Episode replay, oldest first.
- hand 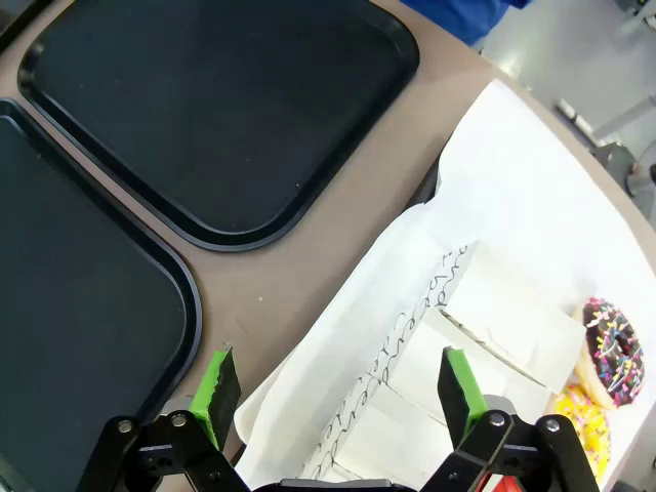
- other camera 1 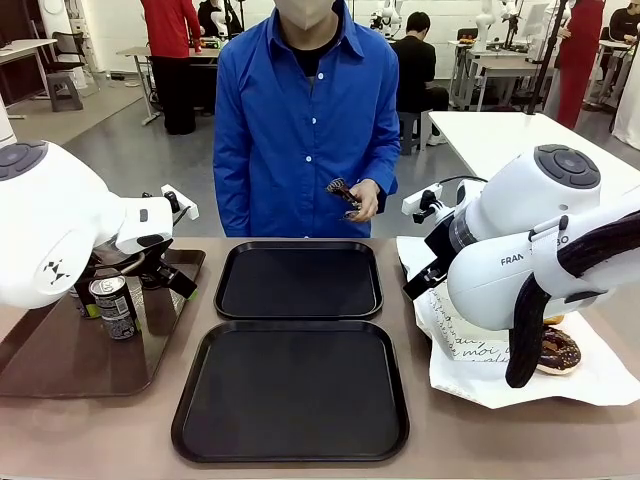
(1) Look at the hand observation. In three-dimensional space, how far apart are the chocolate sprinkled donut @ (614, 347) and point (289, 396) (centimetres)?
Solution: roughly 24.4 cm
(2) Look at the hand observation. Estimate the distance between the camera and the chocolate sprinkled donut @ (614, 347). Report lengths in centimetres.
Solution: The camera is 22.0 cm from the chocolate sprinkled donut @ (614, 347).
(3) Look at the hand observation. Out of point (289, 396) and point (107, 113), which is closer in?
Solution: Point (289, 396), it seems.
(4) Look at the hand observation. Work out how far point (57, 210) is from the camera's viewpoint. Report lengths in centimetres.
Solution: 23.7 cm.
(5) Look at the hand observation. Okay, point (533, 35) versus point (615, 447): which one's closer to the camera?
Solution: It looks like point (615, 447) is nearer.
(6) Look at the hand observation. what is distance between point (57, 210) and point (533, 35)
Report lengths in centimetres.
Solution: Looks like 172.9 cm.
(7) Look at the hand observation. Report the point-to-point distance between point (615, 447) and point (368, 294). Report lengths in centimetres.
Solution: It comes to 28.7 cm.
